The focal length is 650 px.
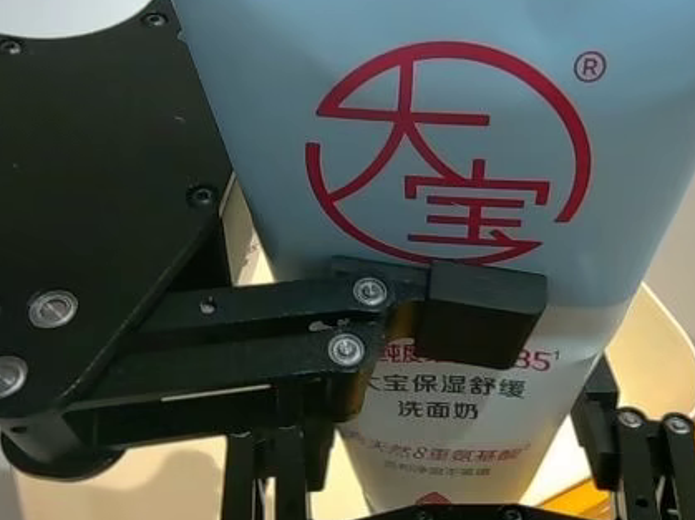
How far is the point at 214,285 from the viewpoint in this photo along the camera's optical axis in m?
0.110

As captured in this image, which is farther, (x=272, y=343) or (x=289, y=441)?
(x=289, y=441)

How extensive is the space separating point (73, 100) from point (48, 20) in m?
0.524

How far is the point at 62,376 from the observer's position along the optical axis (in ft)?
0.313

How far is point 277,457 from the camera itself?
0.473 feet

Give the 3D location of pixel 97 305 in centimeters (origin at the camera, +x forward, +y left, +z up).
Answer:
(10.1, 3.7, -0.7)

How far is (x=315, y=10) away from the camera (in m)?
0.073

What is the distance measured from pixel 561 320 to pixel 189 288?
0.061m

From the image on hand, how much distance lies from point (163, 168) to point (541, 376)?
77 mm

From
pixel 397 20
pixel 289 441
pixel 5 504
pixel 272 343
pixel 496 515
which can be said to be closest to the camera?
pixel 397 20

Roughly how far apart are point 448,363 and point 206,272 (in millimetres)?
45

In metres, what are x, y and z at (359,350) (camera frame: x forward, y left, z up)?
(0.096, -0.002, -0.013)

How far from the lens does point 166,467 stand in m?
0.337

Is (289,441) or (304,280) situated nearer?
(304,280)

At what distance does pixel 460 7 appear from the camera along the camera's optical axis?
7.1 cm

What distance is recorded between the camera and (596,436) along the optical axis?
14.2 cm

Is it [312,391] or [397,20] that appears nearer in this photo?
[397,20]

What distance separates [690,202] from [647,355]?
0.328 ft

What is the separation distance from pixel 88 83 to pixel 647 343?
373 mm

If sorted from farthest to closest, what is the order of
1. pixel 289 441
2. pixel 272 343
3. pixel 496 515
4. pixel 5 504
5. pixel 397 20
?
pixel 5 504, pixel 289 441, pixel 496 515, pixel 272 343, pixel 397 20

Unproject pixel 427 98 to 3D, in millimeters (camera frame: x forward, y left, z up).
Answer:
(80, -10, 20)

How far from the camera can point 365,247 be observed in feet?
0.326

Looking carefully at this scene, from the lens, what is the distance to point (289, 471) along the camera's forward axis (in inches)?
5.58
